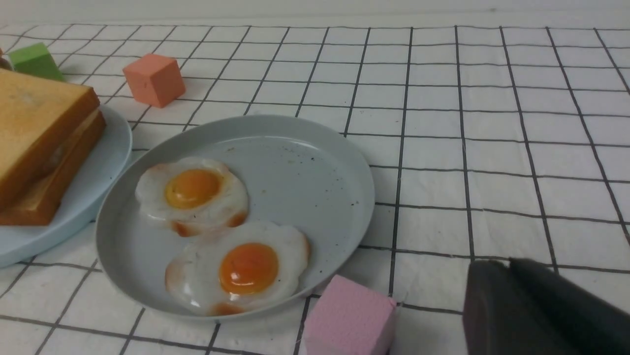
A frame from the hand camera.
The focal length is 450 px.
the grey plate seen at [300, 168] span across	188 mm
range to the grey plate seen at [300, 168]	348 mm
